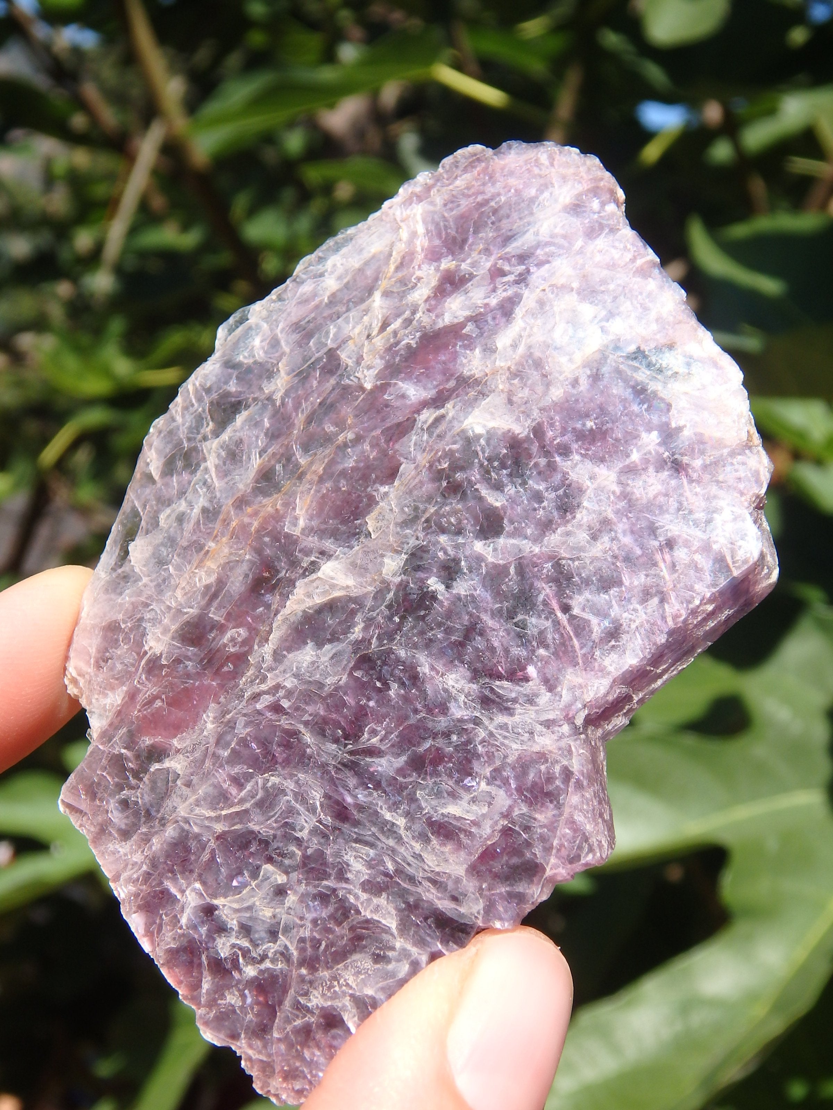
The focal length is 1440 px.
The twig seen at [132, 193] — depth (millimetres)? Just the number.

494

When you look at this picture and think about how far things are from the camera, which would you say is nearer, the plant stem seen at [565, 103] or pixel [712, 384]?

pixel [712, 384]

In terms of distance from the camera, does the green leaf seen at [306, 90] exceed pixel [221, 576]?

yes

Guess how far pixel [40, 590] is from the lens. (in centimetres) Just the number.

37.3

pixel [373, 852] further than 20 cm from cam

yes

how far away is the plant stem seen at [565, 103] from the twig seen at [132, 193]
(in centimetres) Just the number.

15.2

